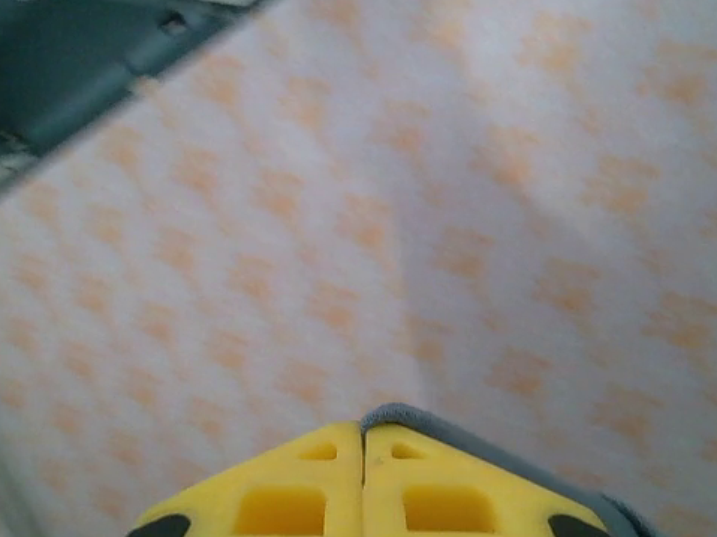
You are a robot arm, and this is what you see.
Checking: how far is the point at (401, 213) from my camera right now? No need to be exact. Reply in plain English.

Measured from the camera, the point at (401, 213) is 53 centimetres away.

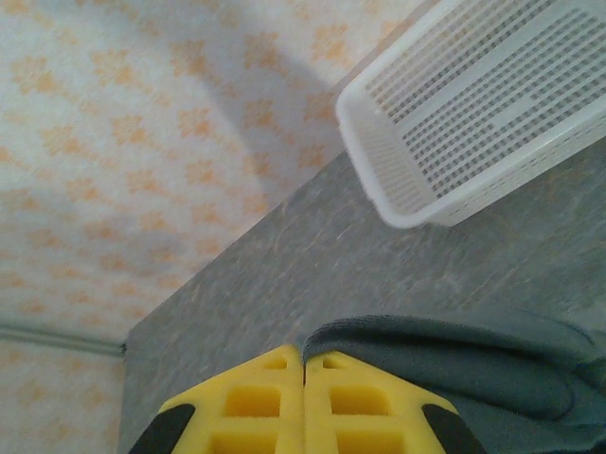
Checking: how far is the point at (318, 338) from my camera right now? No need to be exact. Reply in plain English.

Measured from the camera, the point at (318, 338) is 9 centimetres away.

